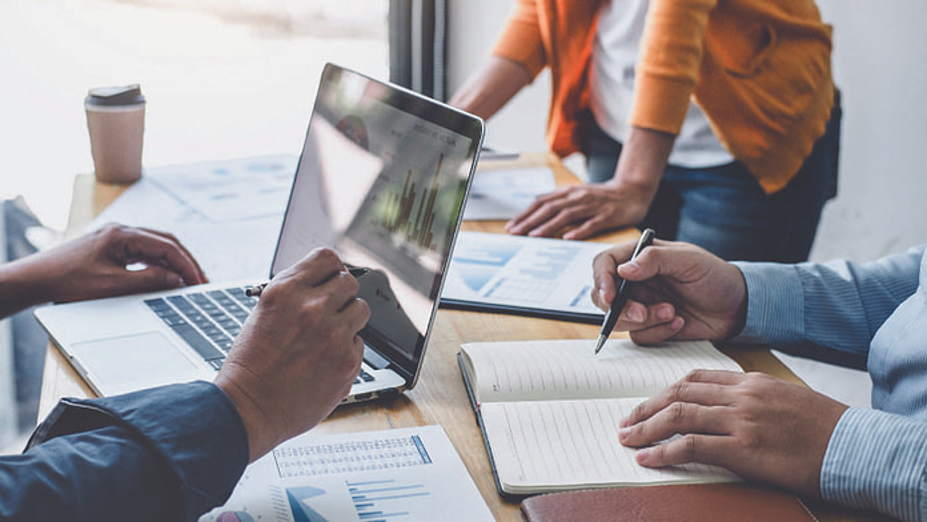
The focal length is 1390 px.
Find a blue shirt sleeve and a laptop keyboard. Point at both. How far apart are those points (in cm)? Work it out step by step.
Blue shirt sleeve: pixel (826, 300), depth ≈ 113.9 cm
Laptop keyboard: pixel (212, 321), depth ≈ 111.0 cm
Gap across the image ≈ 49.8 cm
Depth gap = 113.9 - 111.0 = 2.9 cm
Straight-line distance = sqrt(gap across the image^2 + depth gap^2) = sqrt(49.8^2 + 2.9^2) = 49.9 cm
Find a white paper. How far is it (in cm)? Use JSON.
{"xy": [203, 208], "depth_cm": 142.5}
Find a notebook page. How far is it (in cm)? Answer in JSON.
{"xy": [584, 369], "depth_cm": 102.6}
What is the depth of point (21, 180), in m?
1.884
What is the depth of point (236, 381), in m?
0.899
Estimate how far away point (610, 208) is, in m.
1.385
